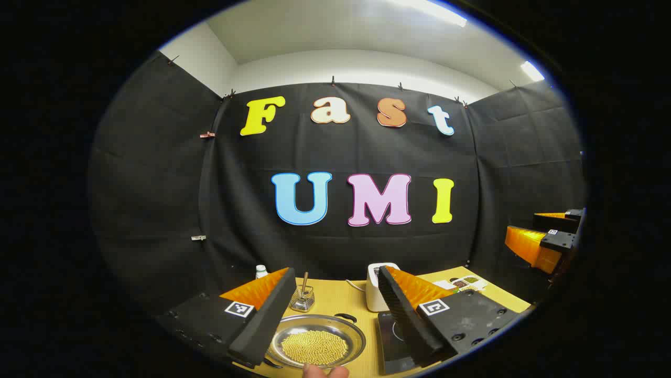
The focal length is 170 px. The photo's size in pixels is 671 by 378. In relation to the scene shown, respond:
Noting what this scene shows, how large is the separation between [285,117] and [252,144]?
0.257 metres

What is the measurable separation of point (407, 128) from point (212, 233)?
1344 mm

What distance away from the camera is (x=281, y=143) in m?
0.862

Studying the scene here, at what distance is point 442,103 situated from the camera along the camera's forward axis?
846 millimetres

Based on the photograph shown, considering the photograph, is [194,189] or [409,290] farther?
[194,189]

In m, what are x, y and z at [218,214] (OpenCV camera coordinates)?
(-0.715, 0.150, 0.809)

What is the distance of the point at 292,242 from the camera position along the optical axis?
0.836 m

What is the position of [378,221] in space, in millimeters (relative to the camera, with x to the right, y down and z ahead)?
(201, 167, 842)

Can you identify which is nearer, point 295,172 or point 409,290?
point 409,290

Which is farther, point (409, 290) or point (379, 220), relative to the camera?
point (379, 220)

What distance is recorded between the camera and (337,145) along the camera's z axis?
2.861 ft

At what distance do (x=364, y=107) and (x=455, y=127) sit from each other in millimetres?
628

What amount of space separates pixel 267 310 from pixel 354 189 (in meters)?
0.799

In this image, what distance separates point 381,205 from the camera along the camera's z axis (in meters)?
0.844

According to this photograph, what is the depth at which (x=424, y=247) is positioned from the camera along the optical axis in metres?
0.828

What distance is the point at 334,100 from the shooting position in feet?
2.856

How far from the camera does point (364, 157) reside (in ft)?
2.862

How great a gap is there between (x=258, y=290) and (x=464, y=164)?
1.169 meters

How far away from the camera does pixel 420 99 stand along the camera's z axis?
86.0 cm

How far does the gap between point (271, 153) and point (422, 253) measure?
1.060 metres

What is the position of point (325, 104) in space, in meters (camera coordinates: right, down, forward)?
(-0.079, -0.586, 0.875)
